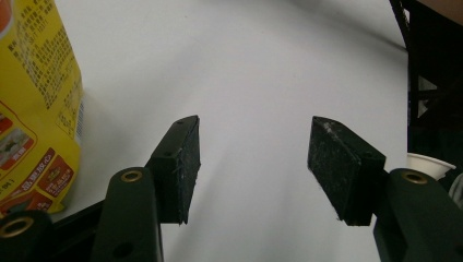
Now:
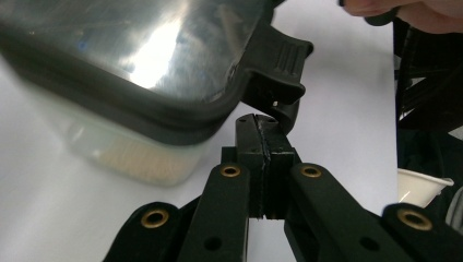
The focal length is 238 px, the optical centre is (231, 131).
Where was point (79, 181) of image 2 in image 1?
hidden
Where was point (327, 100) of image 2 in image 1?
[348, 92]
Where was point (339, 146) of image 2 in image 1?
[356, 124]
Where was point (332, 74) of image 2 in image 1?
[352, 74]
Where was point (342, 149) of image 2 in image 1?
[359, 126]
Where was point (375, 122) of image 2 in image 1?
[386, 111]
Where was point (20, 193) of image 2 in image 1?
[157, 125]
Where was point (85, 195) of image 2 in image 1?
hidden
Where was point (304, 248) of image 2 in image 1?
on the gripper
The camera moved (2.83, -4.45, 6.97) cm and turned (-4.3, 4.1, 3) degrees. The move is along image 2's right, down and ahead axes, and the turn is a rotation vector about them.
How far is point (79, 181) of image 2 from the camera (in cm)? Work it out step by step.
Match in image 1: hidden, so can't triangulate
Depth: about 12.2 cm
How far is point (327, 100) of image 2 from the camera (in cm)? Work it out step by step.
Match in image 1: (348, 92)
Lens distortion: small
Corrected for the turn = (348, 92) rotated by (4.3, -4.1, -3) degrees = (327, 69)
Shift in y = 69 - 100 = -31 px
Pixels from centre = 69 - 131 = -62 px
Depth = (focal length * move down - pixels from centre * move ahead) / shift = (238 * (-4.45) - (-62) * 6.97) / (-31) = (-1059.1 - (-432.14)) / (-31) = -626.96 / (-31) = 20.2 cm
